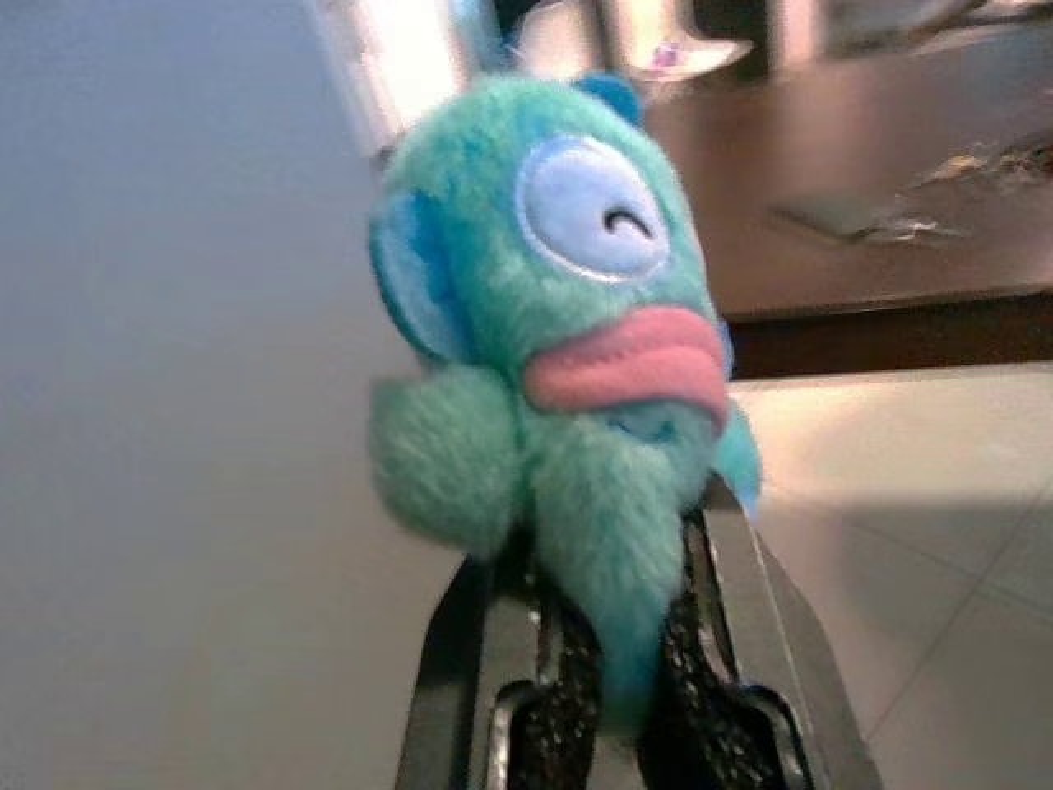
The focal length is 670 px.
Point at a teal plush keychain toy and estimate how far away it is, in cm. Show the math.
Location: (538, 264)
Opposite edges: (471, 92), (634, 733)
Size in pixels = sqrt((634 - 471)^2 + (733 - 92)^2) = 661 px
Actual size: about 7.7 cm
Distance = focal length * actual size / size in pixels = 670 * 7.7 / 661 = 7.8 cm
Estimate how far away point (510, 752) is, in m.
0.064
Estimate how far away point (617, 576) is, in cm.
6.7
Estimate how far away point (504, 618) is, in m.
0.070
